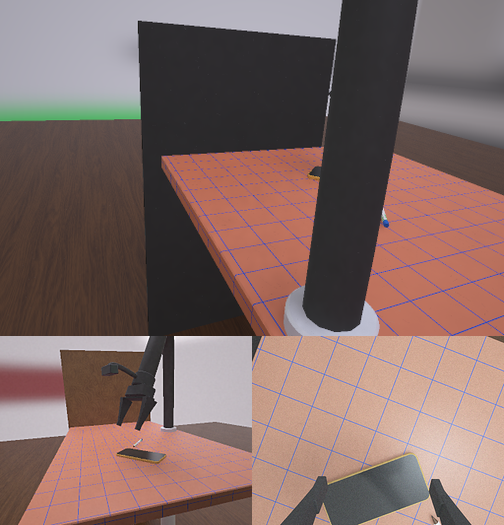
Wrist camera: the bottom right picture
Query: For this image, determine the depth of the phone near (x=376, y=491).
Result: 247 mm
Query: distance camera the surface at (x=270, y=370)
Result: 253 mm
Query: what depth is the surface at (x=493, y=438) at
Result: 255 mm
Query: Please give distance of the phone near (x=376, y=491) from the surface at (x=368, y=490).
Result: 12 mm
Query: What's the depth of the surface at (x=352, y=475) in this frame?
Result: 247 mm
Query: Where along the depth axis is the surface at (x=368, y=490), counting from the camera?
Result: 247 mm
